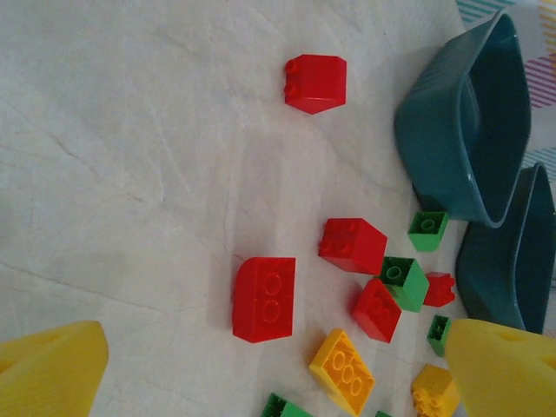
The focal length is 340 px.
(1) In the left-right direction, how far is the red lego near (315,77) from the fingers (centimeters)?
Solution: right: 2.9 centimeters
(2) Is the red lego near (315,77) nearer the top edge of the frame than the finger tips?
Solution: yes
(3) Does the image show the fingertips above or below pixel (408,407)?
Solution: above
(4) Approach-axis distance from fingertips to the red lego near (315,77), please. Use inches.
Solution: ~7.0 inches
